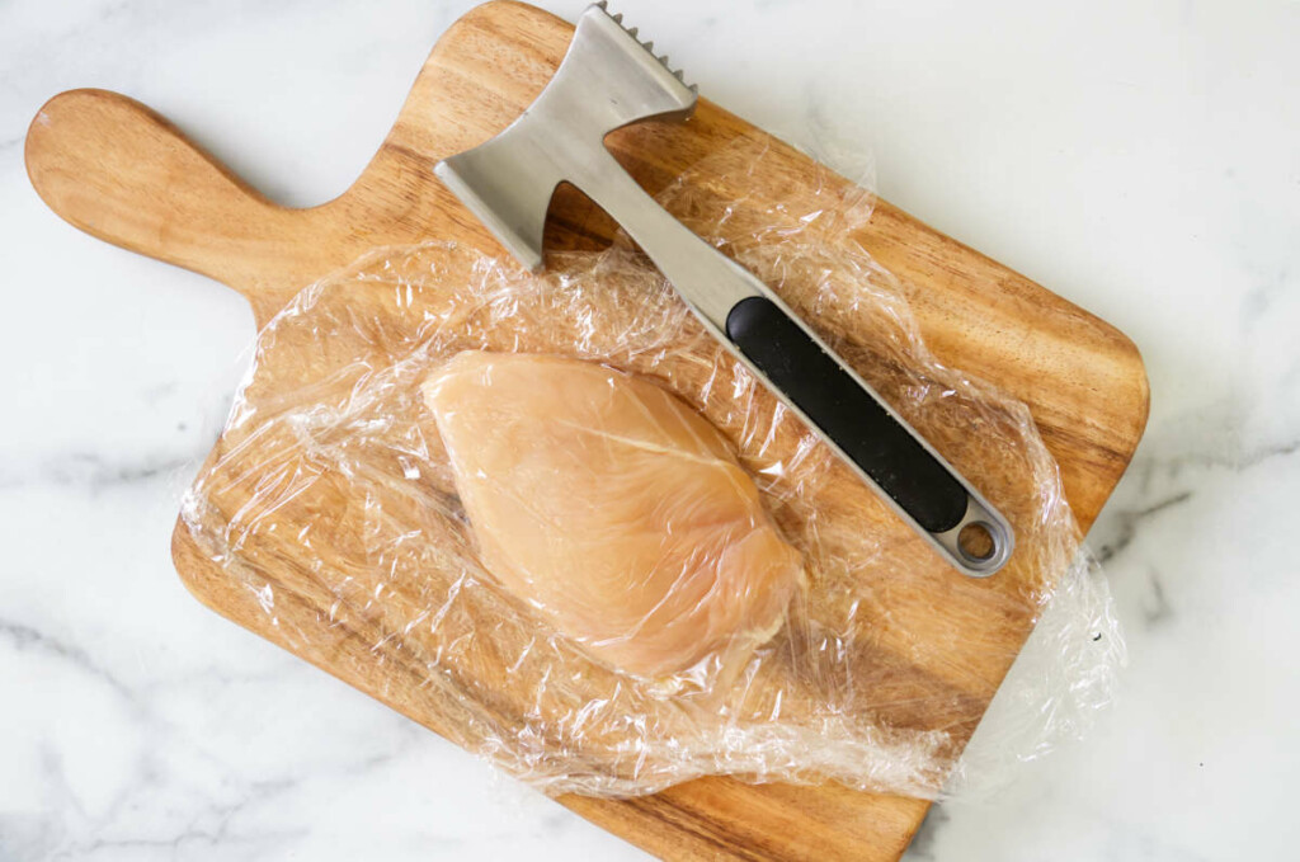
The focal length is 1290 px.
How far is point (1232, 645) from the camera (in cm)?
55.5
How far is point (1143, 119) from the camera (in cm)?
55.6
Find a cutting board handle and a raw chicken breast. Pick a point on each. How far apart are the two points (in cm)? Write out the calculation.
Cutting board handle: at (154, 192), depth ≈ 53.3 cm
Raw chicken breast: at (613, 509), depth ≈ 49.8 cm
Gap across the image ≈ 23.2 cm
Depth gap = 53.3 − 49.8 = 3.5 cm
Total distance = √(gap across the image² + depth gap²) = √(23.2² + 3.5²) = 23.5 cm
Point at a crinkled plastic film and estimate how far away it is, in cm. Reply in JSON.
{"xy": [560, 693], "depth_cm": 52.0}
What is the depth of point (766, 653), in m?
0.515
